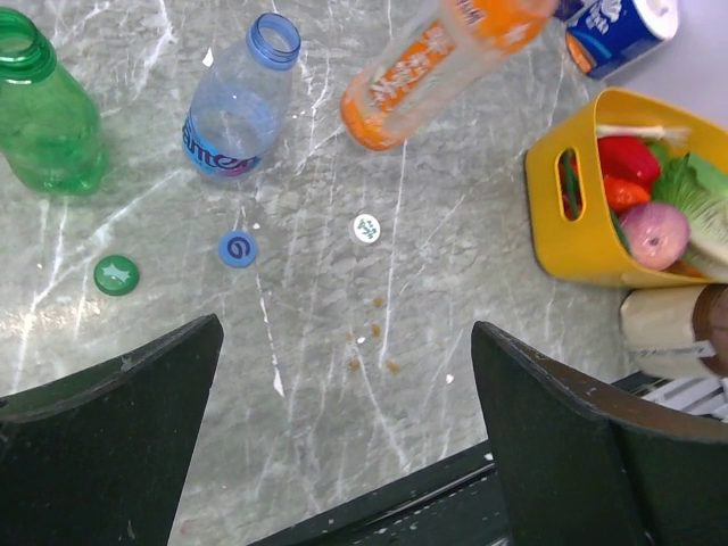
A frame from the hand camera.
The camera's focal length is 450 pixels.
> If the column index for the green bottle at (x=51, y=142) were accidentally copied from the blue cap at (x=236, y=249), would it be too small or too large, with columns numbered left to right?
too large
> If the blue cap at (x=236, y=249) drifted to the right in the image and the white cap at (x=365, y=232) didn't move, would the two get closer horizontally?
yes
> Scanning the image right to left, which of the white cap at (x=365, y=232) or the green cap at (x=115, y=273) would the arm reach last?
the green cap
